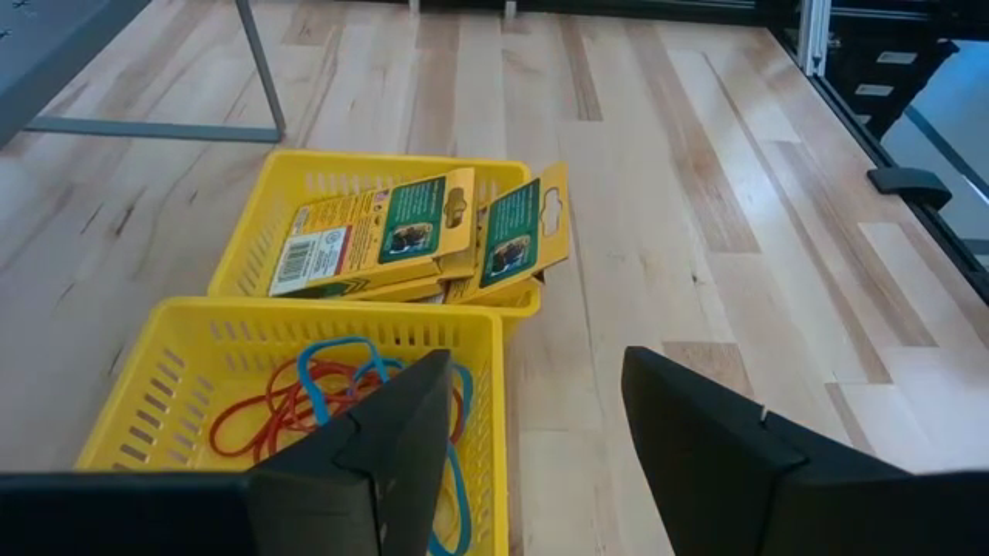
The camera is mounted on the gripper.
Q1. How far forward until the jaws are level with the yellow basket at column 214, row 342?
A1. 114 mm

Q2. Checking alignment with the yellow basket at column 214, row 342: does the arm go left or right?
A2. Left

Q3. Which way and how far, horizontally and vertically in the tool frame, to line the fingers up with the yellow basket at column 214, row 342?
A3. Left by 144 mm, down by 51 mm

